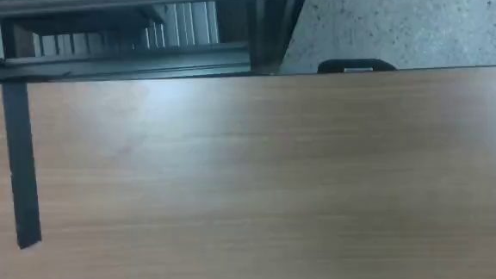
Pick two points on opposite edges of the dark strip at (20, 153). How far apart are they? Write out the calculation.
Actual size ~ 15.6 cm
Opposite edges: (14, 82), (29, 245)
Size in pixels = sqrt((29 - 14)**2 + (245 - 82)**2) = 164 px
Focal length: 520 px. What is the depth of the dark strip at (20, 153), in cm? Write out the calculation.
Distance from the camera = focal length * actual size / size in pixels = 520 * 15.6 / 164 = 49.5 cm
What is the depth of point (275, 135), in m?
0.51
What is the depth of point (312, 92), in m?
0.51
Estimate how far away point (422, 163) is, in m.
0.52
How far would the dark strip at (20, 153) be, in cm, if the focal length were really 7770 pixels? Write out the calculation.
Distance from the camera = focal length * actual size / size in pixels = 7770 * 15.6 / 164 = 739.1 cm
